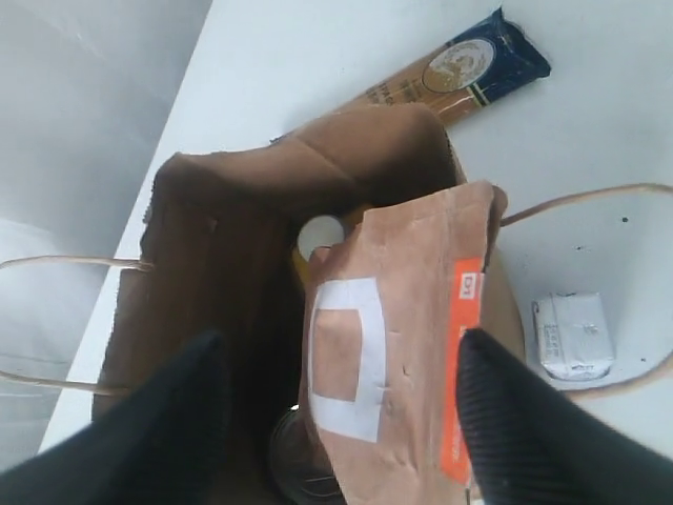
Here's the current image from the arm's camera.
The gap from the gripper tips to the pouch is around 9.4 centimetres.
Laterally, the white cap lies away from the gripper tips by 1.4 centimetres to the left.
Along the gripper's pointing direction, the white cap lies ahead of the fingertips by 23.9 centimetres.
